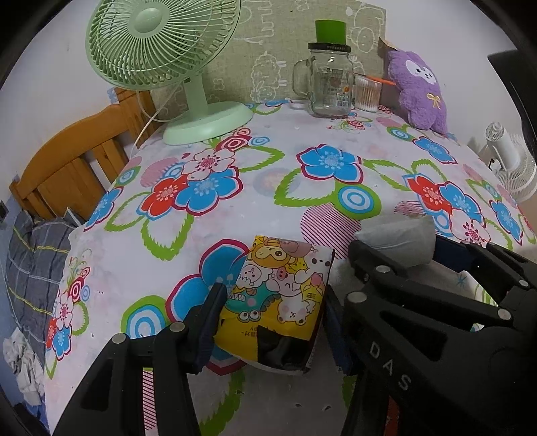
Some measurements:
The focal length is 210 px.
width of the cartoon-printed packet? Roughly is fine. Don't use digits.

Five centimetres.

